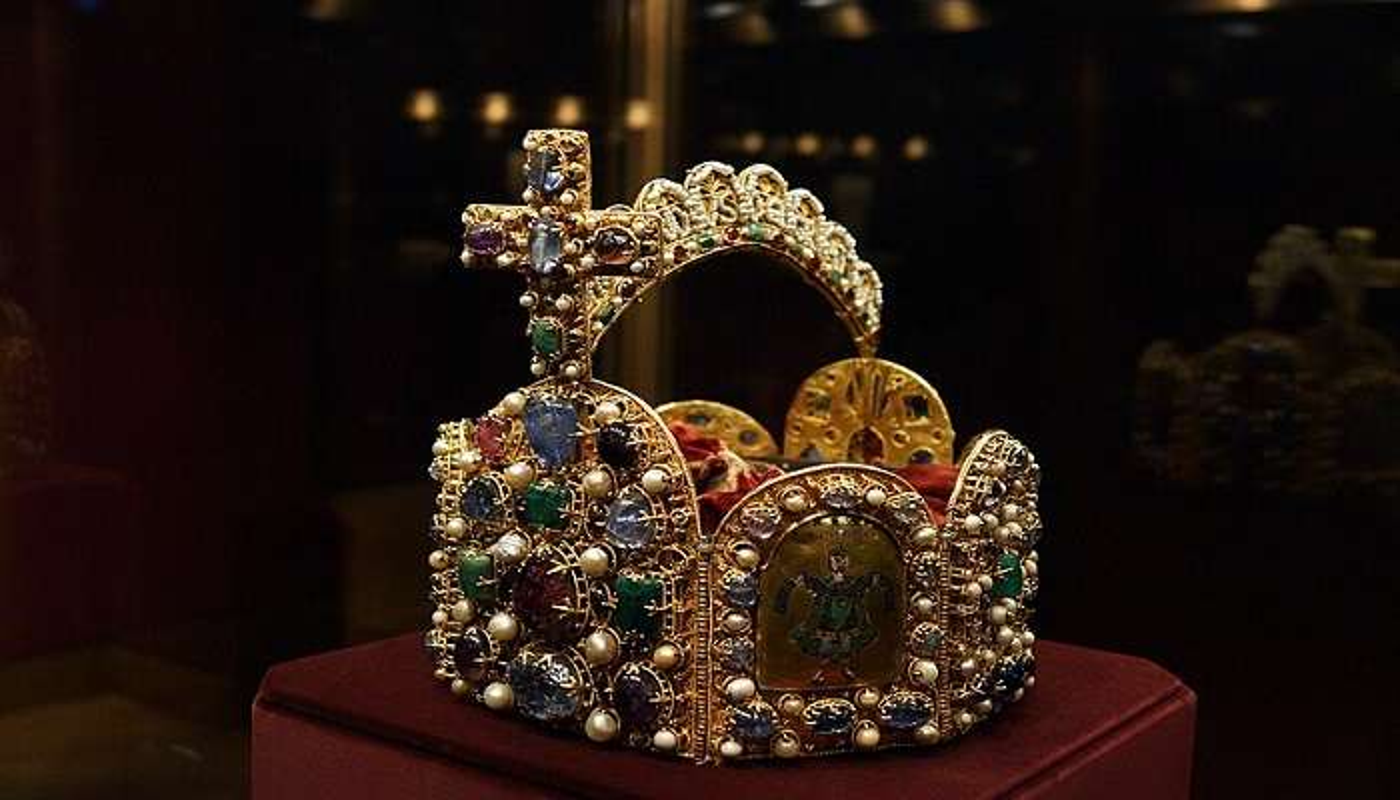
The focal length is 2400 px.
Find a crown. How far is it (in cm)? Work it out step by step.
Pixel: (715, 509)
Opposite edges: (463, 257), (973, 725)
Size in pixels = √((973 - 463)² + (725 - 257)²) = 692 px
Physical size ≈ 27.9 cm
Depth = focal length · physical size / size in pixels = 2400 · 27.9 / 692 = 96.8 cm
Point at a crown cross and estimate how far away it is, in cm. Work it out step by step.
Pixel: (565, 253)
Opposite edges: (543, 131), (587, 377)
Size in pixels = √((587 - 543)² + (377 - 131)²) = 250 px
Physical size ≈ 10.0 cm
Depth = focal length · physical size / size in pixels = 2400 · 10.0 / 250 = 96.0 cm
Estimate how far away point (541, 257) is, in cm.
95.7
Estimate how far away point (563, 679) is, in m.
0.967
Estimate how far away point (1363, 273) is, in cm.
114.6
